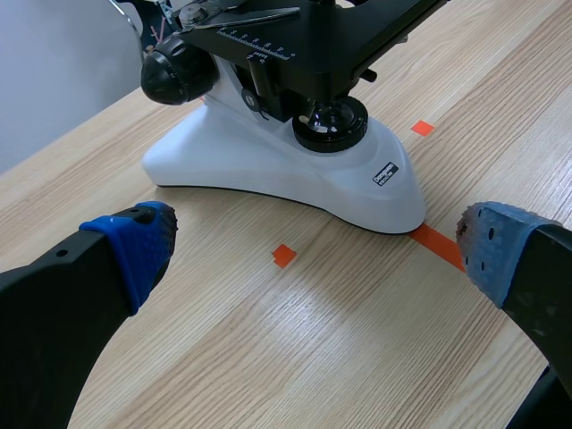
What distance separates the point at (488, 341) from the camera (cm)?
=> Around 25.9 centimetres.
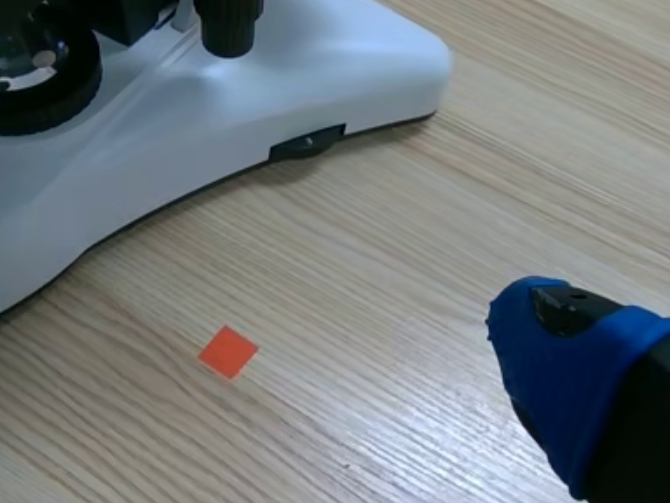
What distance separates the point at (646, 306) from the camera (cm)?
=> Around 34.2 centimetres.
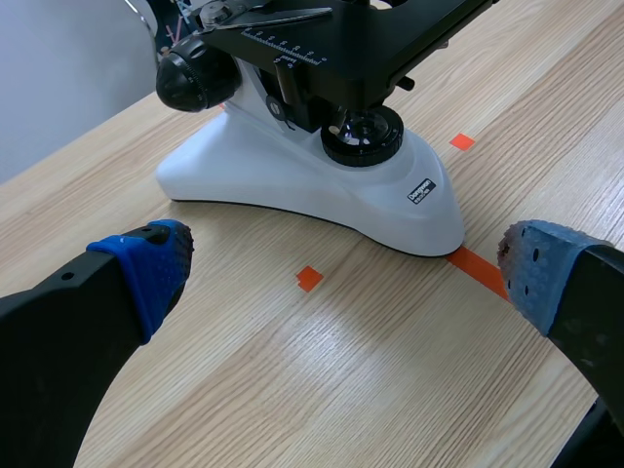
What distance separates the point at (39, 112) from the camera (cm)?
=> Around 125.6 centimetres.
